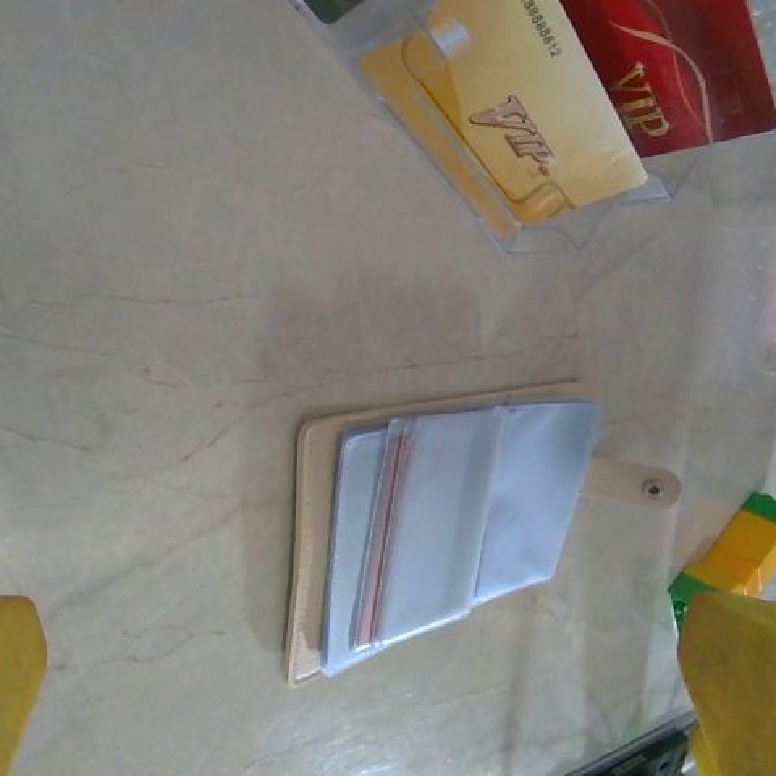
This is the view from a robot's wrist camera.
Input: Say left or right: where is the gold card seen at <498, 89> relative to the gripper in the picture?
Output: right
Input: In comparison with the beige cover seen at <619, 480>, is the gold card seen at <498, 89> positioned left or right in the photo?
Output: left
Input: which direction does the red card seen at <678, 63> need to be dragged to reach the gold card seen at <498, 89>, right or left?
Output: left
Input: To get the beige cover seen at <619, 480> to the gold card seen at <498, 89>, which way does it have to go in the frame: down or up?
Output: up
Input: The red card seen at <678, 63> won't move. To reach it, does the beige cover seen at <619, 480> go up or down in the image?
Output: up
